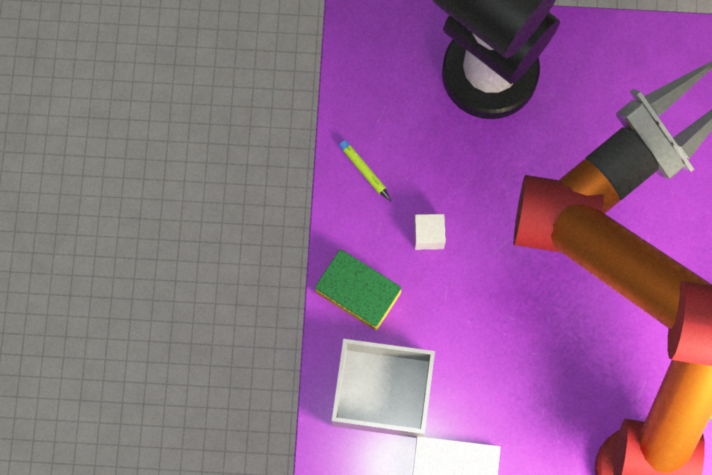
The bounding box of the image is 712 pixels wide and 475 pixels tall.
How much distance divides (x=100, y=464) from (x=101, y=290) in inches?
13.55

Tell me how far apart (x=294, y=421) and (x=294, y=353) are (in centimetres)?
13.4

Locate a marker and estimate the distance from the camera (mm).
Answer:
[364, 169], 2124 mm

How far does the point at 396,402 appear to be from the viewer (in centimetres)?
205.4

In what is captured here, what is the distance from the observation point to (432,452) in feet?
6.611

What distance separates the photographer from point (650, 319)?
6.840 feet

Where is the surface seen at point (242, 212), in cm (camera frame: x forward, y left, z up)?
(301.3, 22.8, 5.0)

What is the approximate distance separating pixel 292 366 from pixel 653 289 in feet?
4.433

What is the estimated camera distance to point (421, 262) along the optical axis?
210.5cm

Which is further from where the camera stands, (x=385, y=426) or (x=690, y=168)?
(x=385, y=426)

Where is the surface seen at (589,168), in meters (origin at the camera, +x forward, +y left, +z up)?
(1.823, -0.284, 0.084)

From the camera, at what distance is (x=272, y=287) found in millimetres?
2975

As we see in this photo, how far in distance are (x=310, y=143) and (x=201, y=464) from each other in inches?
26.83

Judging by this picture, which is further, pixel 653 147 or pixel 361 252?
pixel 361 252

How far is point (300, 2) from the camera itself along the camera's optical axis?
312.4 centimetres

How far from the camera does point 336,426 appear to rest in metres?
2.042

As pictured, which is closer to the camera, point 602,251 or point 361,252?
point 602,251

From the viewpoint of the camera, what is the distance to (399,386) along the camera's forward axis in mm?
2059

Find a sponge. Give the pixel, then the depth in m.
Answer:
[357, 289], 2.061 m
